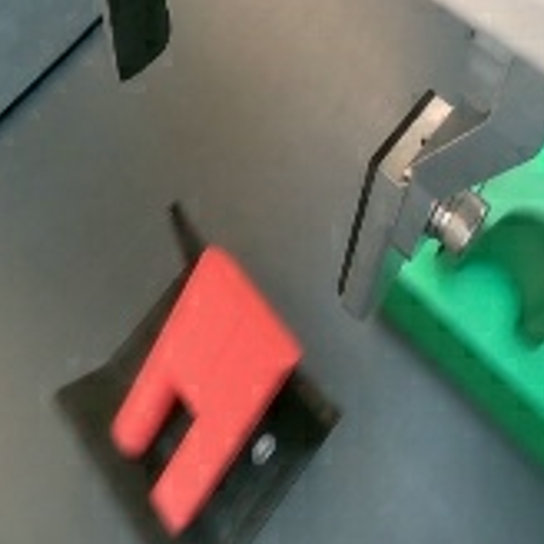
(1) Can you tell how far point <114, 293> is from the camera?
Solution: approximately 340 mm
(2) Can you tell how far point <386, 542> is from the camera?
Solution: approximately 306 mm
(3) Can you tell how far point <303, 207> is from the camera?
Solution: approximately 358 mm
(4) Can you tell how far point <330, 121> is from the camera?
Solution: approximately 376 mm
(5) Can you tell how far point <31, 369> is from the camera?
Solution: approximately 326 mm
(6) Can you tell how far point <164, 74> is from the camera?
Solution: approximately 385 mm
